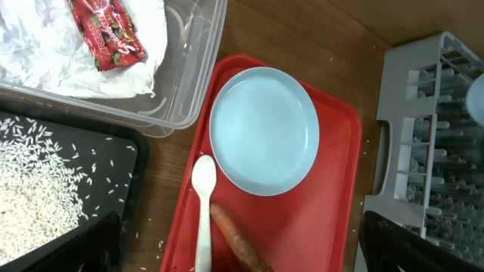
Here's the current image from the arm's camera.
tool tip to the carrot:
26 centimeters.
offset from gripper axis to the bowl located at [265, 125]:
Right by 3 centimeters / down by 8 centimeters.
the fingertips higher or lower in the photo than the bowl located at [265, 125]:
Lower.
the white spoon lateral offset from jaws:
Left by 5 centimeters.
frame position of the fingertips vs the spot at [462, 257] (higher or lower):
Higher.
